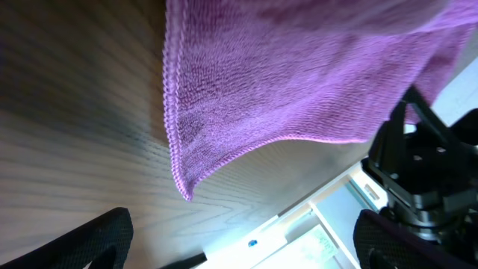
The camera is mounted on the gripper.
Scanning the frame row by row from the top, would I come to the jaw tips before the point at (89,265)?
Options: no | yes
yes
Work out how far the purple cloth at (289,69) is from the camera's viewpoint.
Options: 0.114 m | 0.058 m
0.114 m
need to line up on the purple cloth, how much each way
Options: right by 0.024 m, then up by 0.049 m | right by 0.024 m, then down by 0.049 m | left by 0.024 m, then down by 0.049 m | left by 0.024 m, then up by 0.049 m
right by 0.024 m, then up by 0.049 m
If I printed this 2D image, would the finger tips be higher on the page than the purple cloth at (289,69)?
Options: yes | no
no
